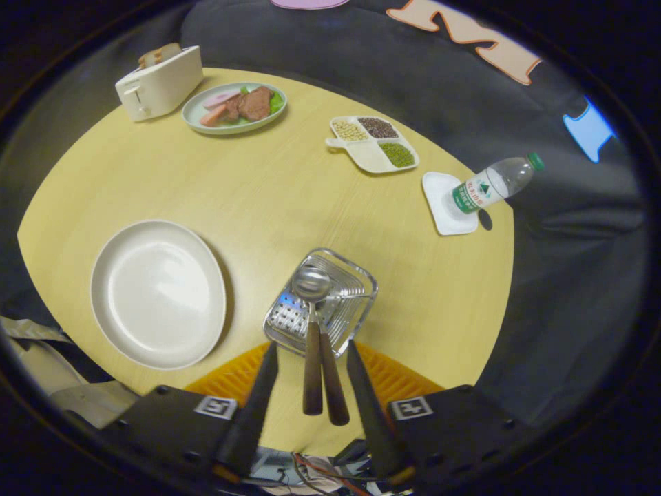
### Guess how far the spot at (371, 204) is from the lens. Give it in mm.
~339 mm

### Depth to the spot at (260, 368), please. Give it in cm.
~10.0 cm

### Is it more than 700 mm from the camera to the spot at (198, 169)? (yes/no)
No

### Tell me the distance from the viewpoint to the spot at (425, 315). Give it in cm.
~30.5 cm

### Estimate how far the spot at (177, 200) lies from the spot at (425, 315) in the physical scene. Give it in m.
~0.420 m

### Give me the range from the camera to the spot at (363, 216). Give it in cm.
~32.9 cm

